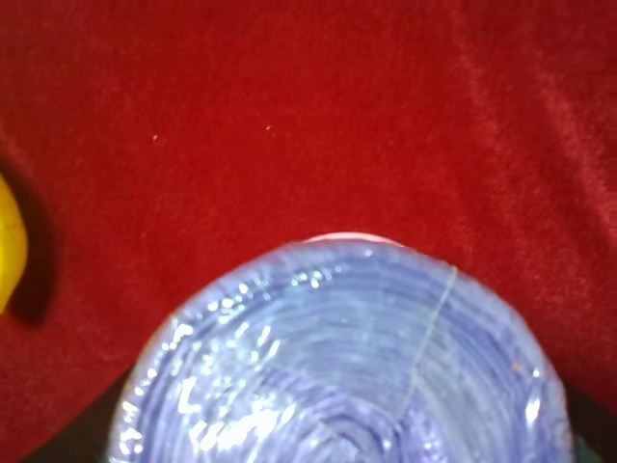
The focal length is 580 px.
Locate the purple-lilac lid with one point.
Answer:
(337,367)

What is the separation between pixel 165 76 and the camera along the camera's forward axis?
0.259 meters

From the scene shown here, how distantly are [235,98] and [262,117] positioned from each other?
14 mm

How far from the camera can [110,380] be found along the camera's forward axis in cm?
9.9

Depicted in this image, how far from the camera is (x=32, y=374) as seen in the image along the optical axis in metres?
0.264

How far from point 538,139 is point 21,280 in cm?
23.8

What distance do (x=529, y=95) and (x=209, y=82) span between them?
141 millimetres

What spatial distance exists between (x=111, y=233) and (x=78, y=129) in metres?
0.048

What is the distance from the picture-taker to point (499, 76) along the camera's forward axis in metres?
0.258

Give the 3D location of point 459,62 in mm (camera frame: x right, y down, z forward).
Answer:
(67, -76, 258)

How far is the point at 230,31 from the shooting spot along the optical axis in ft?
0.847

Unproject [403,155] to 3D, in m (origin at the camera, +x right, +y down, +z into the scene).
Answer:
(0.043, -0.035, 0.259)

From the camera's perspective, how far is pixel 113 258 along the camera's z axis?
0.857 feet

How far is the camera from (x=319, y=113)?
259mm

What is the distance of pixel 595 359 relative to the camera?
0.856 feet
